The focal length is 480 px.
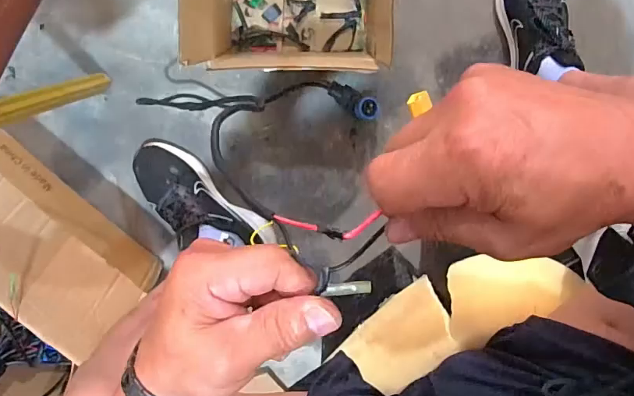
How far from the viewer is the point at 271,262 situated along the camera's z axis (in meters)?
0.235

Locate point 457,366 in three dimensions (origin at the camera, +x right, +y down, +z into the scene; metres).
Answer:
(0.141, 0.167, 0.442)

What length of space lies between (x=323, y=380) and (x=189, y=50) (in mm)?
399

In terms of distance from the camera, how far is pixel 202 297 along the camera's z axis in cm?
22.6

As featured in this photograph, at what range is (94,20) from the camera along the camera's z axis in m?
0.650

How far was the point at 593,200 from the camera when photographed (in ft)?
0.551

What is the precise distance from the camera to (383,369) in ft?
1.685

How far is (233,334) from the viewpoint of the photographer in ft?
0.746

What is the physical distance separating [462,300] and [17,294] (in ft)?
1.744

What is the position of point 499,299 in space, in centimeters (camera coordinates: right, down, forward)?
(19.1, 10.4, 46.5)

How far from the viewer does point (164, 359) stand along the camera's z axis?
0.228 metres

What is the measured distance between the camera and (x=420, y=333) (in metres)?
0.501

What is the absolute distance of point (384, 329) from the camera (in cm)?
53.1

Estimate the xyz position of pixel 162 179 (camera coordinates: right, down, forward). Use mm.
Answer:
(-230, -28, 693)
